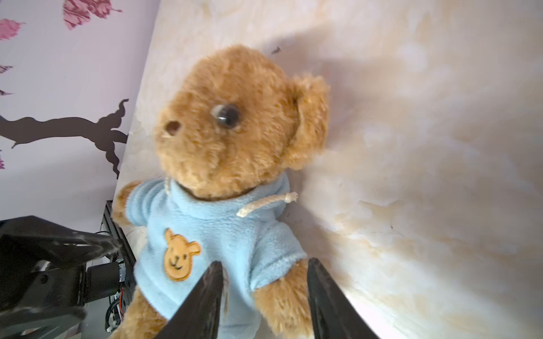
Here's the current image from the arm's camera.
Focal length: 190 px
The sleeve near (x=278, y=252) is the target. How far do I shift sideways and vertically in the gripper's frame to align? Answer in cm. 1.2 cm to the right; 3.2 cm down
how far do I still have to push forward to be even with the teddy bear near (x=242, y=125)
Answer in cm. about 6.4 cm
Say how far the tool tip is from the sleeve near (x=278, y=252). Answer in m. about 0.049 m
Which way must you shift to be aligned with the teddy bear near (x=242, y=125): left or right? left
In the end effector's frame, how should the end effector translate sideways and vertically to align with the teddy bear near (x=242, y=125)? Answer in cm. 1.3 cm to the left; 5.0 cm up
